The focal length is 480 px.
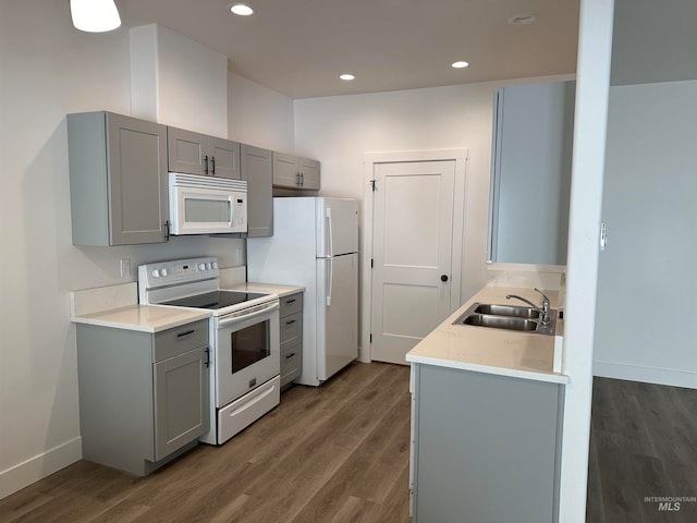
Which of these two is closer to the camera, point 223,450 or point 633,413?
point 223,450

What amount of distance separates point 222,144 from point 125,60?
0.79 meters

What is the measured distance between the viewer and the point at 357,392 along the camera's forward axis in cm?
411

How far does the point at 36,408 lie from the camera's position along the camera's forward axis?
8.84 ft

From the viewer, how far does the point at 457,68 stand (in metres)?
3.93

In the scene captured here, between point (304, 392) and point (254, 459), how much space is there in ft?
3.75

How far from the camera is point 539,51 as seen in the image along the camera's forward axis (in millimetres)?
3541

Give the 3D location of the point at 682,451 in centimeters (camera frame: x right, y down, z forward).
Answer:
(218, 124, 312)

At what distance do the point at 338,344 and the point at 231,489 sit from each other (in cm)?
190

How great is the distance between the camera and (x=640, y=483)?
2.73 metres

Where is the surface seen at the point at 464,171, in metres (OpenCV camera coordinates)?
(1.08, -0.84, 4.46)

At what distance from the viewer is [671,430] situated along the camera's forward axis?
11.2ft

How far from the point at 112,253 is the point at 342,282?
200cm

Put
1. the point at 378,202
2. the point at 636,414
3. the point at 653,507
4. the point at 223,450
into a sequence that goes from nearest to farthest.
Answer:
the point at 653,507 < the point at 223,450 < the point at 636,414 < the point at 378,202

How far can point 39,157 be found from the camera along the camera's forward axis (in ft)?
8.69

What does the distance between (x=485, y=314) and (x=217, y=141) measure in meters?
2.23

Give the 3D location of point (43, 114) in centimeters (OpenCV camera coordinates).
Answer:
(-170, -81, 265)

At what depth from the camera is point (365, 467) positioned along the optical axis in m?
2.89

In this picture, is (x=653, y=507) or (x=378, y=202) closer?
(x=653, y=507)

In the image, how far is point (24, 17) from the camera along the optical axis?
2539 millimetres

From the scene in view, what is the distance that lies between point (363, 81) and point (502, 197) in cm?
259

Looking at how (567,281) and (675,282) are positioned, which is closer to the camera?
(567,281)

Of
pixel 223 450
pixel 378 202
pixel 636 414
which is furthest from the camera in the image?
pixel 378 202
